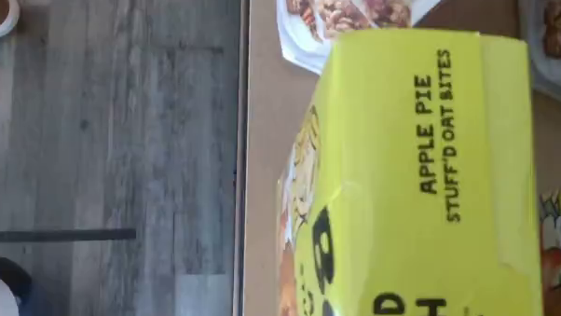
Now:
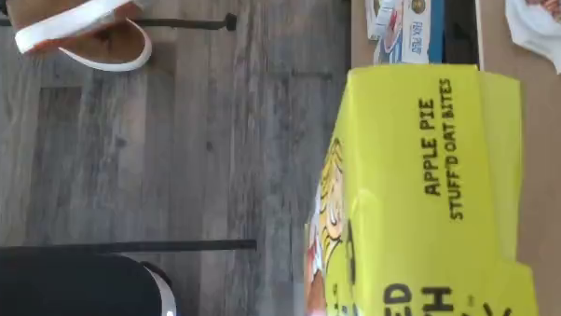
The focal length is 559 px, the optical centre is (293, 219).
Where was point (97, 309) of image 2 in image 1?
out of view
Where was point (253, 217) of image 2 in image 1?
[133, 204]
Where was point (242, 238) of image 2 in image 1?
[120, 227]
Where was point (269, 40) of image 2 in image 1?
[155, 8]
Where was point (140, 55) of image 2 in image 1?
[4, 20]
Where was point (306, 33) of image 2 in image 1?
[195, 1]
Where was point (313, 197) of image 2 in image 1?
[199, 183]
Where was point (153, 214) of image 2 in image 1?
[18, 200]
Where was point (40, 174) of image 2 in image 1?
out of view
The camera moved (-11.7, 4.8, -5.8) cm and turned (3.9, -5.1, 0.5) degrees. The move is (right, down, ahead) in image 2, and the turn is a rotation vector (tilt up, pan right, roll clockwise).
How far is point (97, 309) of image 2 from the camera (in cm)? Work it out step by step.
In image 1: out of view, so can't triangulate
Depth ≈ 68.8 cm
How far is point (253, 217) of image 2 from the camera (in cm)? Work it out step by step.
In image 1: (133, 204)
Lens distortion: small
With the camera's turn undone = (133, 204) rotated by (-3.9, 5.1, -0.5) degrees = (186, 243)
Disparity in x = 186 − 253 = -67 px
Pixels from centre = 186 − 293 = -107 px
Depth = (focal length × move right − pixels from centre × move ahead) ÷ disparity = (559 × (-11.7) − (-107) × (-5.8)) ÷ (-67) = (-6540.3 − 620.6) ÷ (-67) = -7160.9 ÷ (-67) = 106.9 cm
